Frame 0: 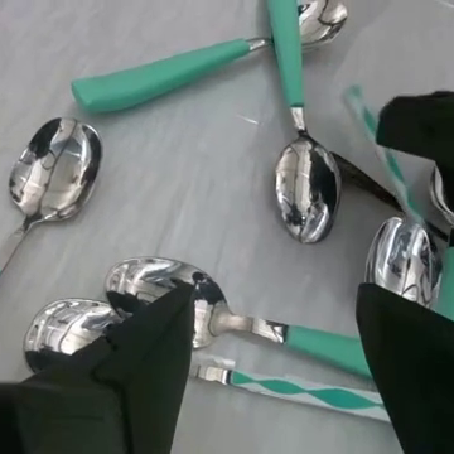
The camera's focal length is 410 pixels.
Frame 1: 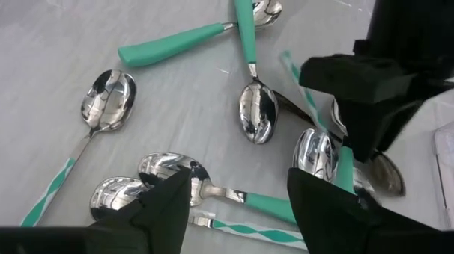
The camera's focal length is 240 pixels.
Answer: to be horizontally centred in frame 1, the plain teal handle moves right.
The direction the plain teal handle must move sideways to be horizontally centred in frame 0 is right.
